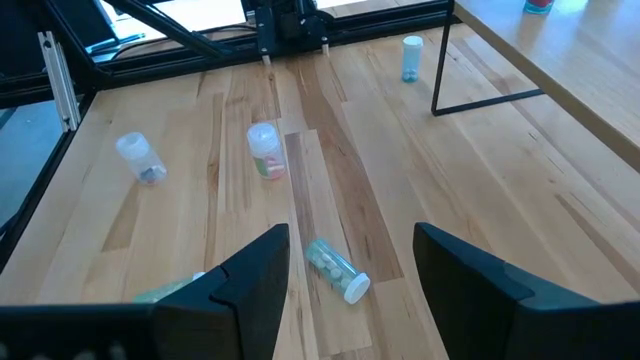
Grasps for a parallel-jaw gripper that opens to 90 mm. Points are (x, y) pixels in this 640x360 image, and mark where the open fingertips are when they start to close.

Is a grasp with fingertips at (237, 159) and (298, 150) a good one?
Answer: Yes

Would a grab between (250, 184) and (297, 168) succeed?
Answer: No

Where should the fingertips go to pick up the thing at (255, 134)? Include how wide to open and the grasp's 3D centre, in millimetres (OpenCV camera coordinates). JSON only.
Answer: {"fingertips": [[244, 160], [289, 146]], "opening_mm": 53, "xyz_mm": [-69, -32, 374]}

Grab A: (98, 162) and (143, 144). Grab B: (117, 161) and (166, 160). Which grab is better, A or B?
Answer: B

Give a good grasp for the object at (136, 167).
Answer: [[113, 172], [170, 147]]

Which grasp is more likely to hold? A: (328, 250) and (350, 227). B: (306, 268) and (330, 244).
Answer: B

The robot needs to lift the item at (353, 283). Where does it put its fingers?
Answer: [[318, 286], [352, 256]]

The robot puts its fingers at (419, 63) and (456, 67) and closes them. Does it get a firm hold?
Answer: No

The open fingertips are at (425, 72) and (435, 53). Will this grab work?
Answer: No

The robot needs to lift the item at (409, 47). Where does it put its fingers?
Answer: [[388, 60], [434, 59]]

